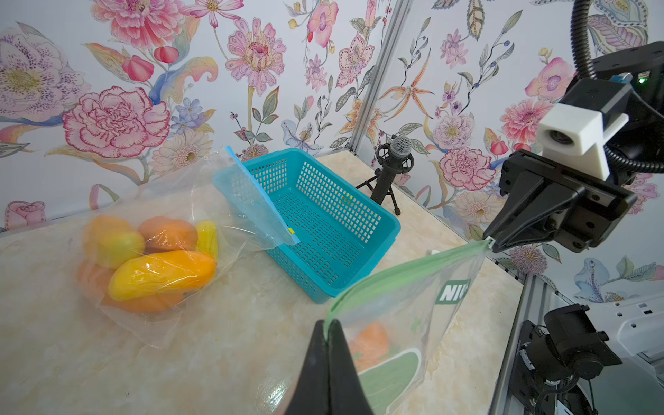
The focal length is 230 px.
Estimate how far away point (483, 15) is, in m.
0.624
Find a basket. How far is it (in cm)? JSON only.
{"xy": [347, 231], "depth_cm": 58.8}
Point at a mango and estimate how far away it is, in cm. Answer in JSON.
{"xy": [171, 271], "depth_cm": 29.4}
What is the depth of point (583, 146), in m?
0.170
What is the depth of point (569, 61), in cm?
54.3
